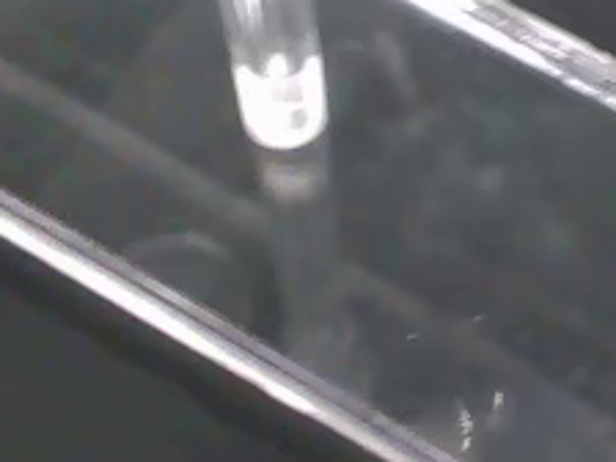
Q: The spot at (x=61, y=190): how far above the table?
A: It's 0.0 inches up.
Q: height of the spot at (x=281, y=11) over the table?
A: It's 2.0 inches up.
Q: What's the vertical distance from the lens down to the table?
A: The camera is at 12.3 inches.
